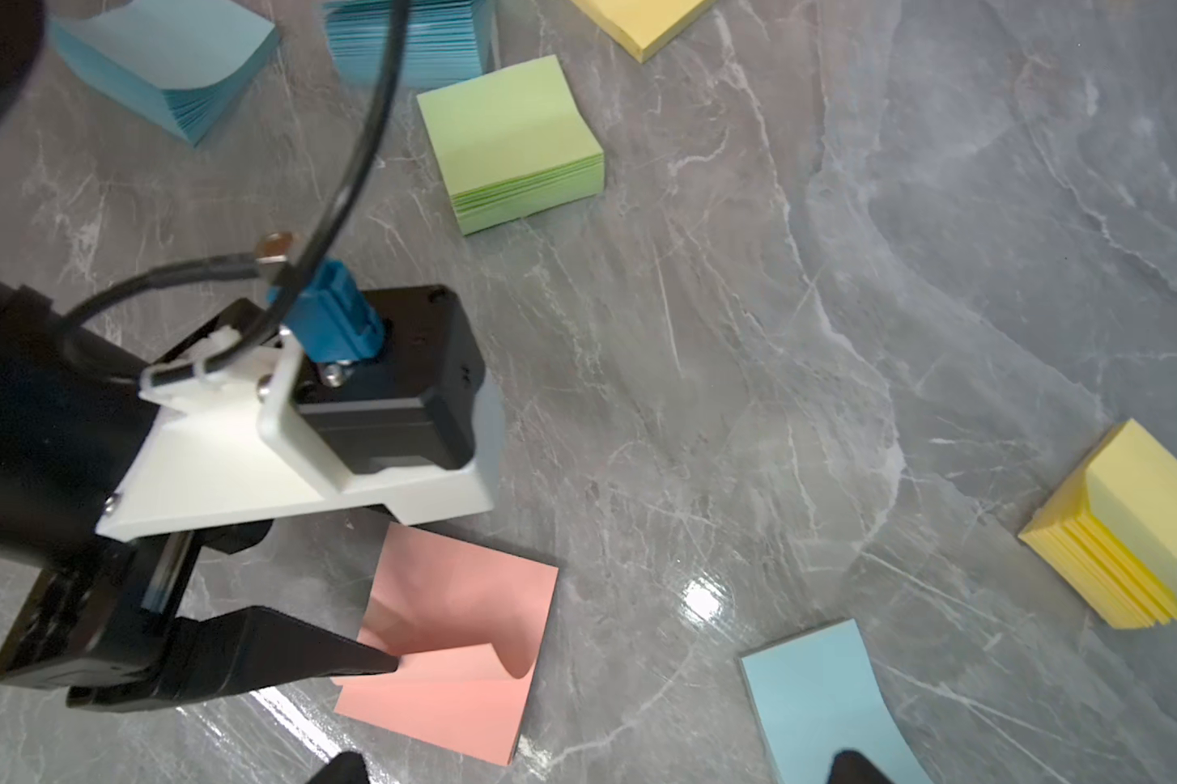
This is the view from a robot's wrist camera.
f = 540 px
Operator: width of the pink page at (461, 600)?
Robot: 77 millimetres
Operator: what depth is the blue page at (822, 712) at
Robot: 226 millimetres from the camera.
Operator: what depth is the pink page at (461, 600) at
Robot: Roughly 237 millimetres.
